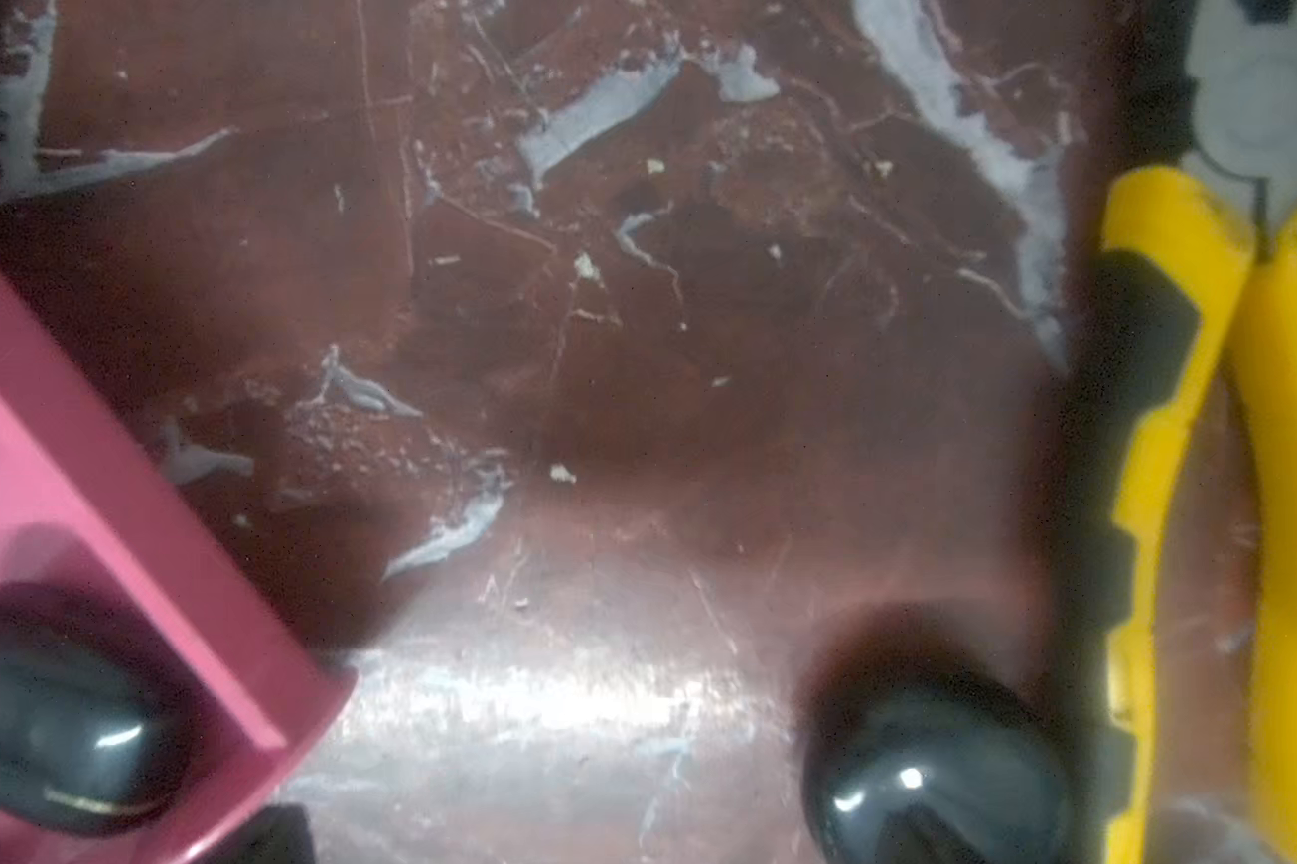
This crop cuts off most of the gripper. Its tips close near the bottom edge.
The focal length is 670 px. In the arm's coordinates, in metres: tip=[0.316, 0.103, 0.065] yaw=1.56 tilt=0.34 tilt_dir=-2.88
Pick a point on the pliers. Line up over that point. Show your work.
Pliers: at (1236, 224)
Going straight down, the gripper lands at: (614, 664)
Gap right in the picture ≈ 0.099 m
Gap up in the picture ≈ 0.083 m
Picture right, in the arm's axes = (cos(yaw), sin(yaw)) = (cos(1.56), sin(1.56)) = (0.011, 1.000)
Picture up, in the arm's axes = (-sin(yaw), cos(yaw)) = (-1.000, 0.011)
Move = gap right × picture right + gap up × picture up = 0.099 × (0.011, 1.000) + 0.083 × (-1.000, 0.011) = (-0.082, 0.100) m
New position = tip + move = (0.316, 0.103) + (-0.082, 0.100) = (0.234, 0.203) m
Distance to move = √((-0.082)² + 0.100²) = 0.129 m
Already lined up (within 0.02 m)? 0.129 ≥ 0.02, so no
